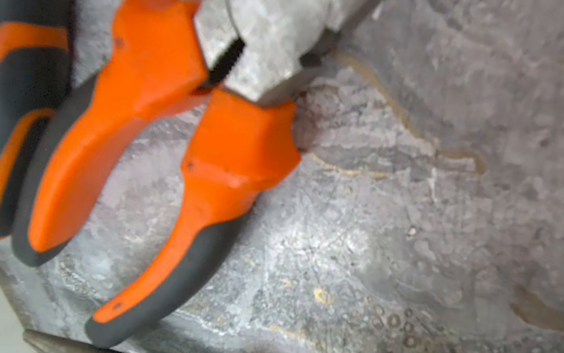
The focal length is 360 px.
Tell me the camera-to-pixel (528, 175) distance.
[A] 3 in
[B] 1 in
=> [A] 3 in
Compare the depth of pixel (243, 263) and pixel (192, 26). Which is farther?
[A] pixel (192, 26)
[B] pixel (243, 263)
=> [B] pixel (243, 263)
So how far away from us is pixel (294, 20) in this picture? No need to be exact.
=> 3 in.
